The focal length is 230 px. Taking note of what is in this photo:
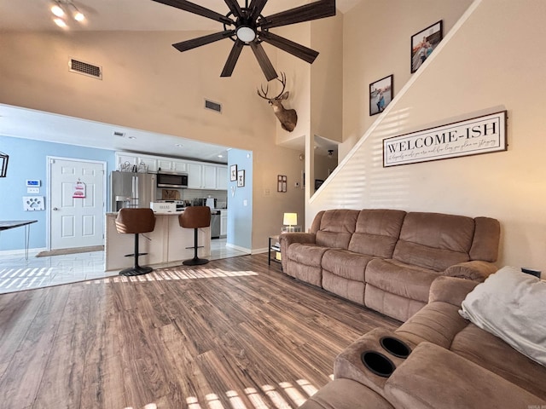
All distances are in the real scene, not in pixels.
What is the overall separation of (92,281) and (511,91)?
5.20 m

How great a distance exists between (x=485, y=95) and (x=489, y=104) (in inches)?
4.4

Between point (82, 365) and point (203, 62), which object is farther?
point (203, 62)

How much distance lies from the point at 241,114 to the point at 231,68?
1.80 m

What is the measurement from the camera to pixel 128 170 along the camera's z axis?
577 cm

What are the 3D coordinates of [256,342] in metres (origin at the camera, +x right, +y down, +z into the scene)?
(-0.13, 1.08, 1.78)

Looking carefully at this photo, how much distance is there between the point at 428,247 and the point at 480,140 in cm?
119

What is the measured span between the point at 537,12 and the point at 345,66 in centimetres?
339

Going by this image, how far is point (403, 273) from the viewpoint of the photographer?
2.05 metres

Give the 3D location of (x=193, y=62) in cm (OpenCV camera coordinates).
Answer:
(-143, -255, 408)

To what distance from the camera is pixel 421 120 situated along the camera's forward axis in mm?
2719

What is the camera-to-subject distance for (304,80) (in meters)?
4.53

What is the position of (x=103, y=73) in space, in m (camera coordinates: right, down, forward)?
(-2.44, -1.89, 3.28)

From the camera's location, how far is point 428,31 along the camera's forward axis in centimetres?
376

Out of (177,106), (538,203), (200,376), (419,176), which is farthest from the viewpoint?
(177,106)

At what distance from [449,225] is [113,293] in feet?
12.4

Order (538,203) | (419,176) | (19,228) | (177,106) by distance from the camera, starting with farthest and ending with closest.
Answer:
(19,228)
(177,106)
(419,176)
(538,203)

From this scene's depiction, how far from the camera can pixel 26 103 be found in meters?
2.79

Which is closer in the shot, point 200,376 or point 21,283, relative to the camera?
point 200,376

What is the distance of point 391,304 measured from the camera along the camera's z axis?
2.11 metres

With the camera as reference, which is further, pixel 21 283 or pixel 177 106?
pixel 177 106

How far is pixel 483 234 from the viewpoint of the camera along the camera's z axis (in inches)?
82.4

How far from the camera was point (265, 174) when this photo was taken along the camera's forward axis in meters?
5.02
